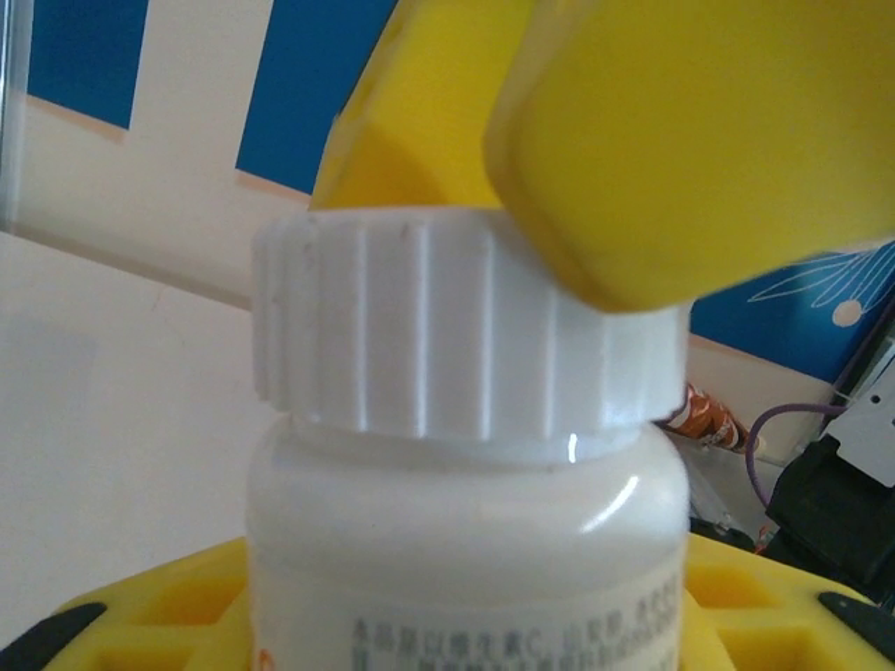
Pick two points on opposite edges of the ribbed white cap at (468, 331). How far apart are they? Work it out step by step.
True span ≈ 2.3 cm
Edges: (465, 437), (473, 210)
Span in the image = sqrt((473 - 465)^2 + (437 - 210)^2) = 227 px
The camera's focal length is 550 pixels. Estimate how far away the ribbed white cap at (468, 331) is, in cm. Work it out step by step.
Depth = focal length * true span / span in the image = 550 * 2.3 / 227 = 5.6 cm
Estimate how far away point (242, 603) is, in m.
0.070
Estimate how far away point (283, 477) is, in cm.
6.1
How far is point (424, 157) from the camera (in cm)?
7.7
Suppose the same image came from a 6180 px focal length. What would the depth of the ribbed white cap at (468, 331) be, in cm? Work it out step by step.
Depth = focal length * true span / span in the image = 6180 * 2.3 / 227 = 62.6 cm
